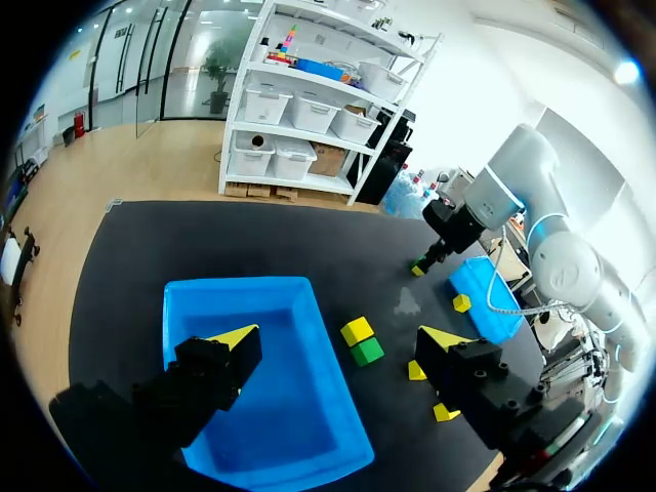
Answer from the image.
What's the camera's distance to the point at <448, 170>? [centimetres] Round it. That's 257 cm.
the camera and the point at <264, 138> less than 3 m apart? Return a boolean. true
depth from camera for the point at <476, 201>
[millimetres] About 297 mm.
